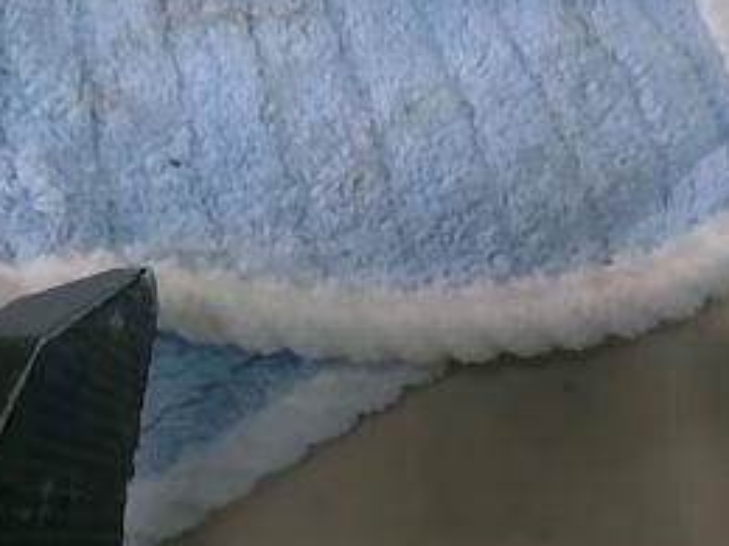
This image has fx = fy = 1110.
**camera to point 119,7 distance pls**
The depth is 5.1 in.

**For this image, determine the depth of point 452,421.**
Roughly 5.2 in from the viewpoint.

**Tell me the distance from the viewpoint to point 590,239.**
Maybe 5.0 in.

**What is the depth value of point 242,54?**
5.1 in, roughly.

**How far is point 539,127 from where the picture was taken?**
Maybe 5.0 in.

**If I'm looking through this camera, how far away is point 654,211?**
About 5.1 in.

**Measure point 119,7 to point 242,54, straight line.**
About 0.6 in.

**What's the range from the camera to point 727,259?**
The depth is 5.0 in.

